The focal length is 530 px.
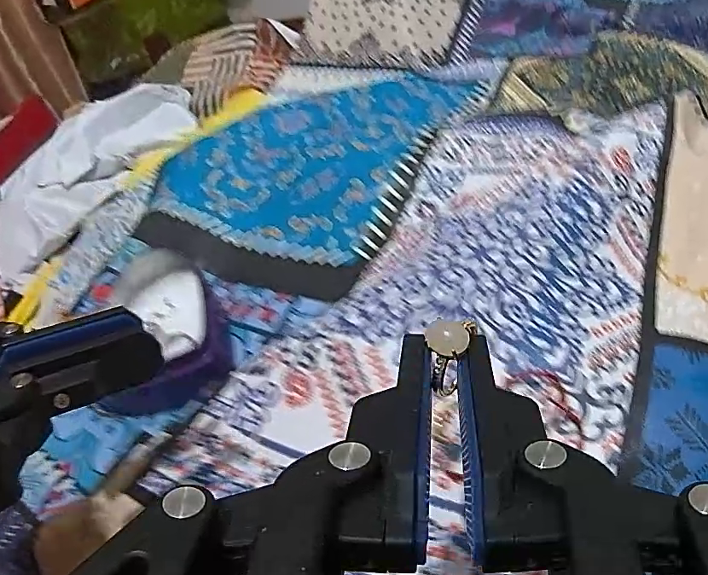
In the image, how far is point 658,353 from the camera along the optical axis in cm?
17.6

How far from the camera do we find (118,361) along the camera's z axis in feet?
0.507

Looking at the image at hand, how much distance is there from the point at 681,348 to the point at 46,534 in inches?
11.65

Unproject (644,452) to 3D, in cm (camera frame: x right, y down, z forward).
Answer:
(9.6, 6.0, 15.5)

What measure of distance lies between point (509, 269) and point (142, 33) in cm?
158.7

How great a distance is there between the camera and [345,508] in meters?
0.076

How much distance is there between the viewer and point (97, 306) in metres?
0.343

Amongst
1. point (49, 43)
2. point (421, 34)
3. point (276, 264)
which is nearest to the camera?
point (276, 264)

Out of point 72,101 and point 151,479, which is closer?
point 151,479

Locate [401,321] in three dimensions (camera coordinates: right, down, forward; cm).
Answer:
(2.0, 1.4, 22.1)

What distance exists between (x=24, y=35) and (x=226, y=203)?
1.703 m

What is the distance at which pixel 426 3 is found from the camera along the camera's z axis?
58.2 centimetres

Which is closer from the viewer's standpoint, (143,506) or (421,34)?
(143,506)

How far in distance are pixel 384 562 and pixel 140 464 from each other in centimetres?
16.7

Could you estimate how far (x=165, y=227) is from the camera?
0.367 metres

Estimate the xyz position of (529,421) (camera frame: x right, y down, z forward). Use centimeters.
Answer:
(3.0, 2.5, 8.9)

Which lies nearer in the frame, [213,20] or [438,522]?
[438,522]

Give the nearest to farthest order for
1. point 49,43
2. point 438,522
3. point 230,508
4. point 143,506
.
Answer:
1. point 230,508
2. point 438,522
3. point 143,506
4. point 49,43

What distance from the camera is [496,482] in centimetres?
7.7

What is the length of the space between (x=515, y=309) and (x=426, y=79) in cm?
33.9

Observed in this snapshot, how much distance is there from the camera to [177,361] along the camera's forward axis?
0.831 feet

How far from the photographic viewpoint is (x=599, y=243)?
0.222 m

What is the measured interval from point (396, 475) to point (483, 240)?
0.553ft
